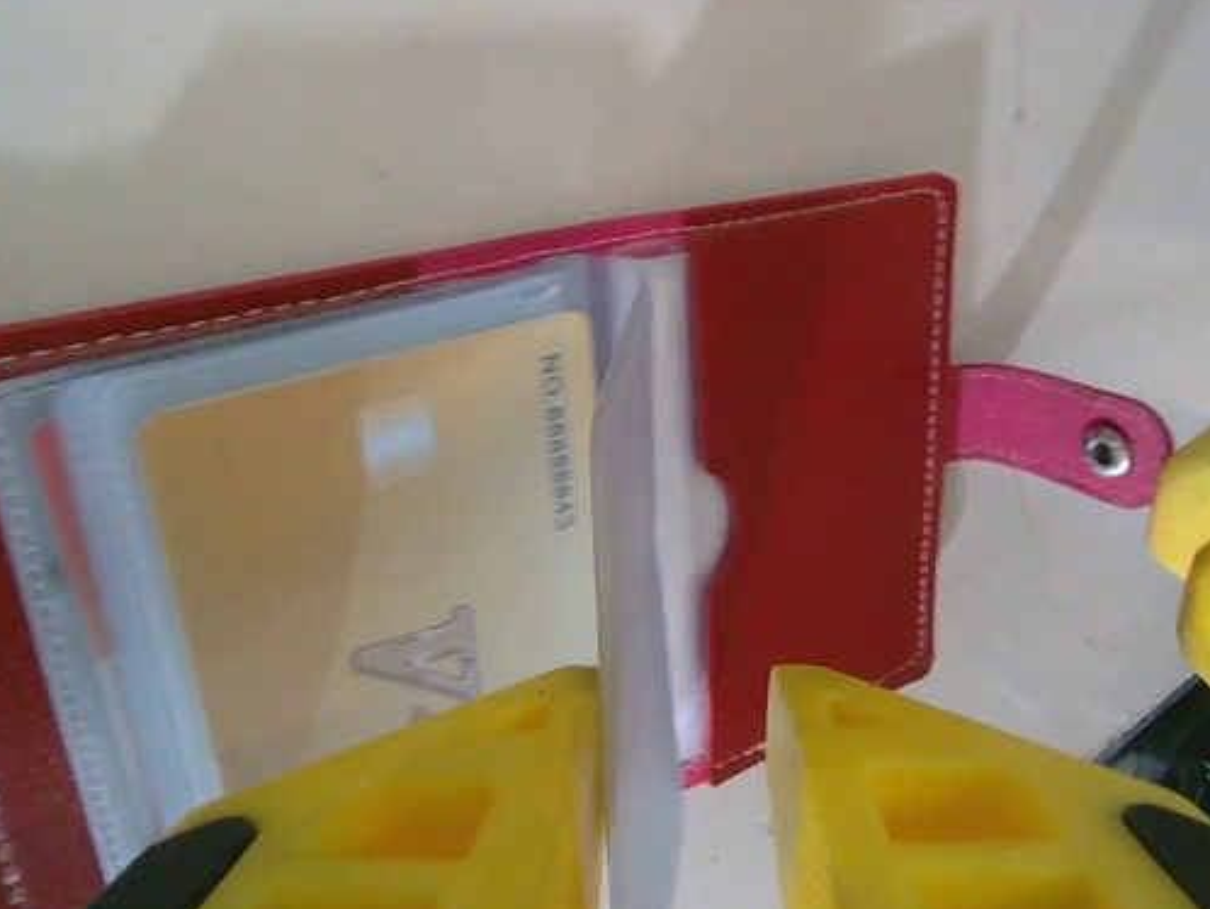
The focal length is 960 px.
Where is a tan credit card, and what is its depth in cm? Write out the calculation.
Position in the image: (375, 523)
Edges: (177, 605), (590, 502)
Span in the image = sqrt((590 - 177)^2 + (605 - 502)^2) = 426 px
Real span ≈ 5.0 cm
Distance = focal length * real span / span in the image = 960 * 5.0 / 426 = 11.3 cm
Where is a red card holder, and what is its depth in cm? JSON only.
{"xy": [829, 390], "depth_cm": 16.5}
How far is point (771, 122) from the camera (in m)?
0.150
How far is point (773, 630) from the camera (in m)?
0.170
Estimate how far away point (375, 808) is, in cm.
6.9
